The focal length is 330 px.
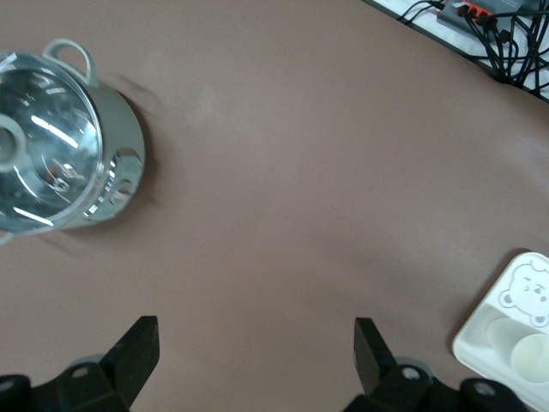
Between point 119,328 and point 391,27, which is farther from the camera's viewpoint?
point 119,328

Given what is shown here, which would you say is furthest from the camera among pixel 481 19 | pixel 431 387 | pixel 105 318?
pixel 105 318

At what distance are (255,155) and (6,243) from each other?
488 mm

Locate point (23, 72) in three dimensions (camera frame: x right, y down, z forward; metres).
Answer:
(-0.350, -0.189, 0.455)

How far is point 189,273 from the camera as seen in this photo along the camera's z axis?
23.10 inches

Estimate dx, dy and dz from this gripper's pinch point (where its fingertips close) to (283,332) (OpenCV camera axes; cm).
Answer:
(2.1, 15.4, 42.0)

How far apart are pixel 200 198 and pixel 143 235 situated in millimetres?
123

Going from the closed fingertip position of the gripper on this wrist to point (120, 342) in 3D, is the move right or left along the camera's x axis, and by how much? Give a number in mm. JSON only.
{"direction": "left", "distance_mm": 50}

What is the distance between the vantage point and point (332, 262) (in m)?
0.568

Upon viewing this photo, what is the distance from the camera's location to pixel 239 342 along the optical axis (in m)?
0.591

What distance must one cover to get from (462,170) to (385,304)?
257 millimetres

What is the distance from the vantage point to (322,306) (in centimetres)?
57.6

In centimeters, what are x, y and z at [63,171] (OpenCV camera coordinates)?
(-34.0, -6.1, 52.3)

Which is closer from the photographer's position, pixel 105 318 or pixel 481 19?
pixel 481 19

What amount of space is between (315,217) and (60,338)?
20.60 inches

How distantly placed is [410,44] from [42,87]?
0.565 meters

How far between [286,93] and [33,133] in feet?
1.307

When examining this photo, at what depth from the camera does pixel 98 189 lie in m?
0.453

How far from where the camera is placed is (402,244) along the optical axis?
0.558 metres

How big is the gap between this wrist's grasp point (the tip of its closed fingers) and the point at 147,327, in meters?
0.052

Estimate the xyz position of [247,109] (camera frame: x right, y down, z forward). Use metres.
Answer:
(-0.050, -0.168, 0.556)

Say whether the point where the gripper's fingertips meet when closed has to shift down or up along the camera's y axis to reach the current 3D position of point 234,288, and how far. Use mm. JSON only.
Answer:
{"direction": "down", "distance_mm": 76}

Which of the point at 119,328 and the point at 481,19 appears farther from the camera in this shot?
the point at 119,328

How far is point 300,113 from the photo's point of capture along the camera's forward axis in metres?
0.551

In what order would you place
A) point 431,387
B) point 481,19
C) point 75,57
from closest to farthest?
point 431,387 → point 481,19 → point 75,57

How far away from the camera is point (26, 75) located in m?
0.460

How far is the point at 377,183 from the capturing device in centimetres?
55.2
